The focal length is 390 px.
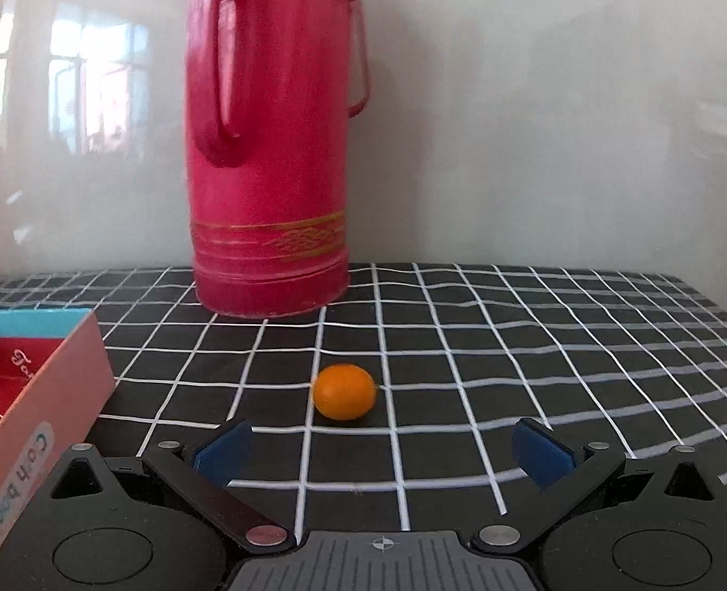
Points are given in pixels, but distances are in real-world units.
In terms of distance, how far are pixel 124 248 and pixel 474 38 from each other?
48.1cm

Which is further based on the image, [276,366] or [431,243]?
[431,243]

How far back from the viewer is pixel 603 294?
0.38 m

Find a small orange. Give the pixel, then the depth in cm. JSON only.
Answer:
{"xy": [344, 391], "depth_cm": 19.8}

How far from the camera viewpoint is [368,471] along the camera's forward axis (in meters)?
0.18

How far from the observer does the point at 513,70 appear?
0.38 metres

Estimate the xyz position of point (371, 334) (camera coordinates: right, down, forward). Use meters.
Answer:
(0.006, 0.029, 0.297)

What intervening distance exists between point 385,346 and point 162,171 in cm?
33.2

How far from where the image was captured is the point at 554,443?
0.09 metres

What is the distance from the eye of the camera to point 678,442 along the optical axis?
178 mm

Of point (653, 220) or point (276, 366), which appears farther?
point (653, 220)

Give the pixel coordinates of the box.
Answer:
(39,405)

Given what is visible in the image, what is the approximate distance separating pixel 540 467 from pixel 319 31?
299 millimetres

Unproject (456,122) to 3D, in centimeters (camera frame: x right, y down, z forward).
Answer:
(9.9, -19.2, 40.0)

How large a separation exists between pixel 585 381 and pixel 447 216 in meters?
0.26

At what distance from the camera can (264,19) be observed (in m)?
0.22

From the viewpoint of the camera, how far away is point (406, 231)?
447 mm

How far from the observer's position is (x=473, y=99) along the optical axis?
0.39 m

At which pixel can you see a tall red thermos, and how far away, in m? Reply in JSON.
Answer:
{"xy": [272, 171], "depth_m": 0.277}

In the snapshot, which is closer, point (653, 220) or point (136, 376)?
point (136, 376)
